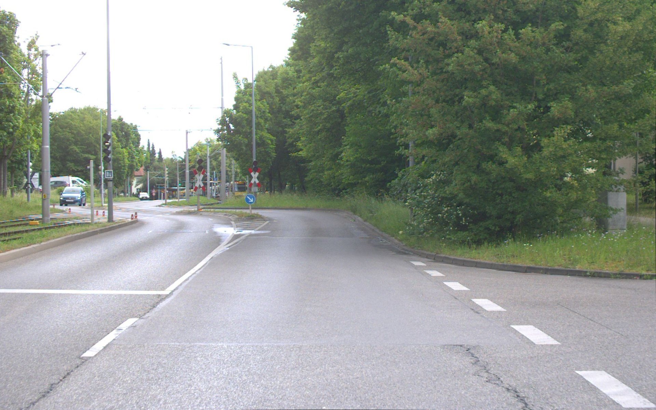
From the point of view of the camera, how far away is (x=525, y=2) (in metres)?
25.4

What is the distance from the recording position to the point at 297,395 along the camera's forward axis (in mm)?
8497

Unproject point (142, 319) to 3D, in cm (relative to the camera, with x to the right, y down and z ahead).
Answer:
(-210, 135, 1341)

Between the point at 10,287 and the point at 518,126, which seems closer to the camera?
the point at 10,287

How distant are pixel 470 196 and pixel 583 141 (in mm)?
3192

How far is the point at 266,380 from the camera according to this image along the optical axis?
9.18 metres

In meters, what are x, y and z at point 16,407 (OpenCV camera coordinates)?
(-2.14, 1.42, 8.10)

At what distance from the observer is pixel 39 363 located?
10048 mm

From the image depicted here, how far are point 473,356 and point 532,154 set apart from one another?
16187 millimetres

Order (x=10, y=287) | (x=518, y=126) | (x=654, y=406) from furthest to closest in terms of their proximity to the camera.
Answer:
(x=518, y=126), (x=10, y=287), (x=654, y=406)

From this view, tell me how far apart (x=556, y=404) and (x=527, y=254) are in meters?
15.3

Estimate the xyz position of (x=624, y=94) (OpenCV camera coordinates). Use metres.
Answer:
(6.20, -2.20, 24.29)

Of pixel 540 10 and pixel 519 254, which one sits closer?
pixel 519 254

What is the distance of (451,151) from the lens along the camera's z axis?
31.3 meters

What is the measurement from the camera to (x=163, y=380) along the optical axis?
9.15m

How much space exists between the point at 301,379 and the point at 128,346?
8.10 feet

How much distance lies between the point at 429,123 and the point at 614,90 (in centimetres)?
428

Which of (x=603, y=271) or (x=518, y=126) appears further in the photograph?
(x=518, y=126)

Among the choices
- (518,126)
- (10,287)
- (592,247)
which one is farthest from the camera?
(518,126)

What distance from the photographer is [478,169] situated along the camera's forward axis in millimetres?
26100

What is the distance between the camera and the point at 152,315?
13950 mm

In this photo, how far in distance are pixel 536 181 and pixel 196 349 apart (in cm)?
1514

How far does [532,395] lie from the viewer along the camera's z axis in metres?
8.46
